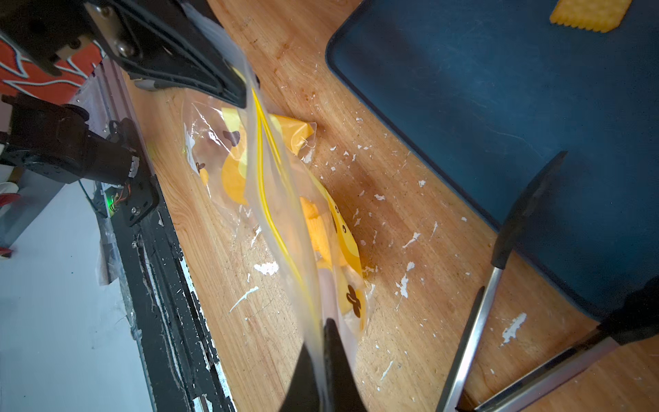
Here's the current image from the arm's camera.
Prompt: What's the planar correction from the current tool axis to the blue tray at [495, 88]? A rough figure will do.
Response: 17 centimeters to the right, 8 centimeters up

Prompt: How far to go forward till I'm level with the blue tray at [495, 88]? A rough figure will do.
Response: 19 centimeters

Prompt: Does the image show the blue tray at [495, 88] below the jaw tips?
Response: no

